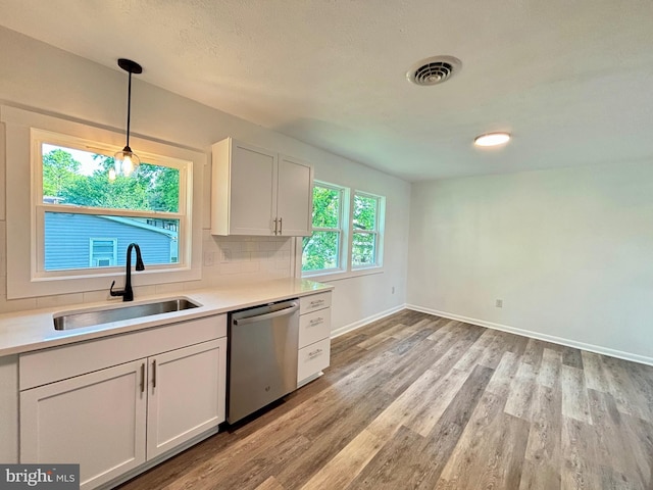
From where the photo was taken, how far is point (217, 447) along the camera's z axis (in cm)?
182

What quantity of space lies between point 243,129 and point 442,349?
3330mm

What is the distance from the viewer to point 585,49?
4.68ft

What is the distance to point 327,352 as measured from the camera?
8.93 ft

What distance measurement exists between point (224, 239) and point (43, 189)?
3.88 ft

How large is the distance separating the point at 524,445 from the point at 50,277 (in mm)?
3284

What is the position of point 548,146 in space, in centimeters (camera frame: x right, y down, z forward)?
(228, -101, 290)

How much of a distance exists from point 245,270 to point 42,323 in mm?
1432

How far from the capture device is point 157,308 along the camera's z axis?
2.04 metres

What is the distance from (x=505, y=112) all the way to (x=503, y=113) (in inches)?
0.8

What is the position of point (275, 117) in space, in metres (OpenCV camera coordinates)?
(-0.45, -1.13, 2.51)

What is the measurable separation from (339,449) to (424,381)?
1236mm

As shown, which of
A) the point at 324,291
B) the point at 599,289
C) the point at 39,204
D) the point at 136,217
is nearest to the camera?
the point at 39,204

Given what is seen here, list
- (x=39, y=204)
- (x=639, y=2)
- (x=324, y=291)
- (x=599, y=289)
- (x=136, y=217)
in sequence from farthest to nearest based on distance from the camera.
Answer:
(x=599, y=289) → (x=324, y=291) → (x=136, y=217) → (x=39, y=204) → (x=639, y=2)

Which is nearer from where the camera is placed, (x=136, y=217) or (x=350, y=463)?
(x=350, y=463)

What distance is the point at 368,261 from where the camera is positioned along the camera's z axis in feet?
14.9

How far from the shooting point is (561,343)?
378 centimetres

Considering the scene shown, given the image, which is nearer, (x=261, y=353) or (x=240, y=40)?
(x=240, y=40)

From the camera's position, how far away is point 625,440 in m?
2.02

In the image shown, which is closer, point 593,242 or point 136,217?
point 136,217

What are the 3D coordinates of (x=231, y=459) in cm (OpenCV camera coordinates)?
(-59, 132, 173)

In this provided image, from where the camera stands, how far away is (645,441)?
6.61 feet

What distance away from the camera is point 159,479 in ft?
5.18
